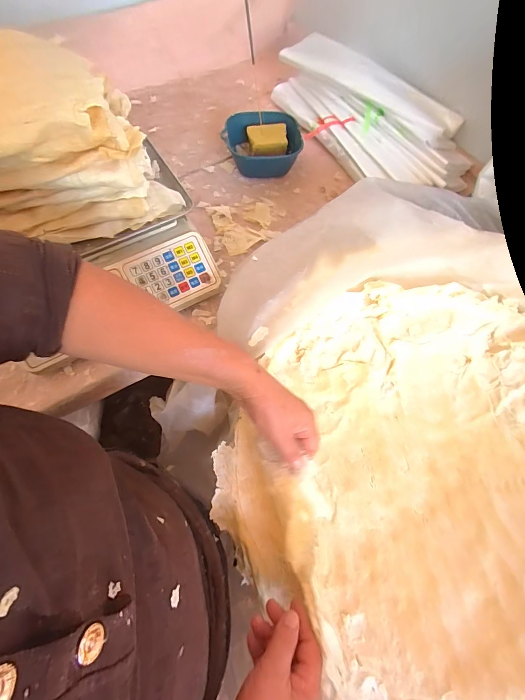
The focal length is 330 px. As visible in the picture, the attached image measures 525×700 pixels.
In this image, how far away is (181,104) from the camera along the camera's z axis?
0.784 m

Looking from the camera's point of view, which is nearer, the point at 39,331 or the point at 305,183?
the point at 39,331

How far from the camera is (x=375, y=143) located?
26.05 inches

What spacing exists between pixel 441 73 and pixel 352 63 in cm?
57.1

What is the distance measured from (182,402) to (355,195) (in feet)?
1.261

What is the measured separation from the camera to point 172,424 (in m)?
0.475

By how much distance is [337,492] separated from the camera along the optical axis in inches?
15.87

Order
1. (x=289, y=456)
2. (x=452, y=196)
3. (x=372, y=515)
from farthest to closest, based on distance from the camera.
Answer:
(x=452, y=196) → (x=372, y=515) → (x=289, y=456)

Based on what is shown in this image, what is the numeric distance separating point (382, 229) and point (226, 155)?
43.3 cm

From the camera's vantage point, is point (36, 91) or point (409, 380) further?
point (409, 380)

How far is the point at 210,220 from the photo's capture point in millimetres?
625

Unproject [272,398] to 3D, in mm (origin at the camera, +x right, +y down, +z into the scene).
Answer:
(10, 46, 313)

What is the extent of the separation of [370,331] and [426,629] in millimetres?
346

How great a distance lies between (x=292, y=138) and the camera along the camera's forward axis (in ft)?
2.128

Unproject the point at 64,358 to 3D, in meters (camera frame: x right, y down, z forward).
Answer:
(-0.285, 0.012, 0.468)

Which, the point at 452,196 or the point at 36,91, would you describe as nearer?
the point at 36,91

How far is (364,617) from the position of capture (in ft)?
1.131

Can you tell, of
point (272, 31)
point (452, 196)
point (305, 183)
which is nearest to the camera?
point (452, 196)

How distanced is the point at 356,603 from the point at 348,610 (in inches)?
0.45

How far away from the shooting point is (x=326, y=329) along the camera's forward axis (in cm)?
46.9

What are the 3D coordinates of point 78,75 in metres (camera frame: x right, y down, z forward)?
(-0.203, -0.303, 0.359)

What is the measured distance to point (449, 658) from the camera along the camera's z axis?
0.327 m

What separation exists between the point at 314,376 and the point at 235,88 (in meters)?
0.794
